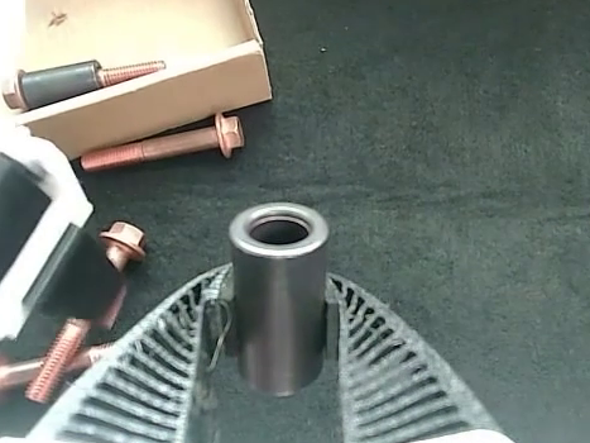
(1) Could you estimate how far the single bolt at (x=166, y=143) is from the camera? Answer in centimeters. A rough figure will do.
Solution: It's 27cm away.
(2) Does the camera see the upright sleeve at (x=276, y=330) from a shorter distance than pixel (x=377, y=400)?
Solution: no
(3) Depth reading at pixel (x=200, y=215)? Answer in centimeters. A rough figure will do.
Solution: About 27cm from the camera.
(4) Along the viewing direction, how far away is pixel (x=545, y=322)? Answer in centimeters. A rough figure will do.
Solution: Pixel (x=545, y=322) sits about 24cm away.
(5) Tell me: pixel (x=552, y=430) or pixel (x=571, y=129), which is nearer the camera?
Solution: It's pixel (x=552, y=430).
(6) what is distance of pixel (x=169, y=361) to the camera
Answer in centimeters. A rough figure will do.
Solution: Maybe 10cm.
(7) What's the 3D distance pixel (x=552, y=430) to the upright sleeve at (x=276, y=330)? Answer in centimeters. A rough figure will do.
Solution: About 16cm apart.
